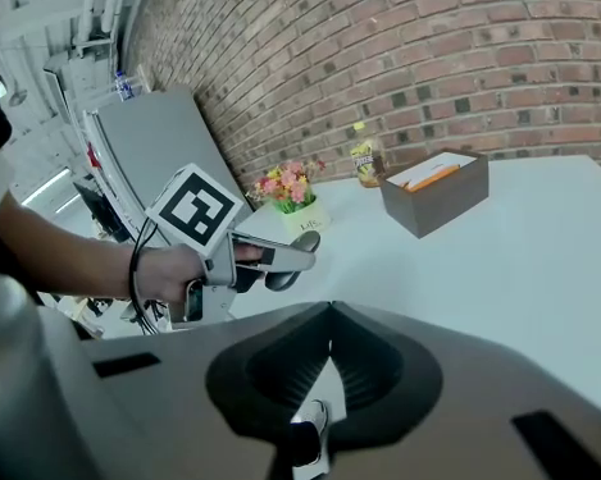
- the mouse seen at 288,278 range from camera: 25.8 cm
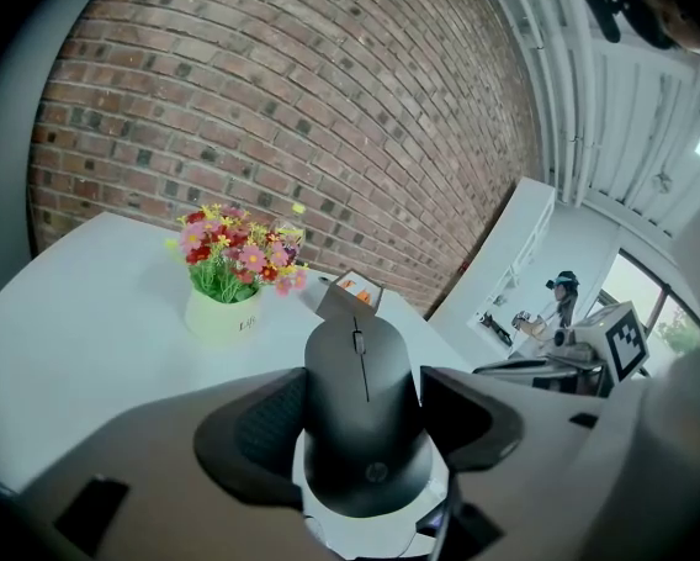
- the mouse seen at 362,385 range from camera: 8.0 cm
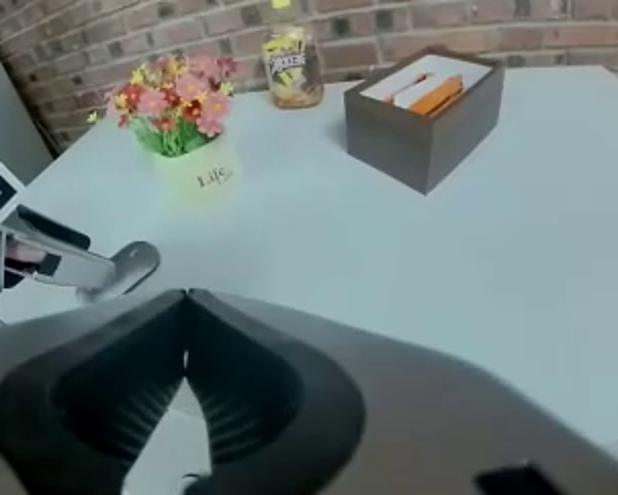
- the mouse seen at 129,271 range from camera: 30.8 cm
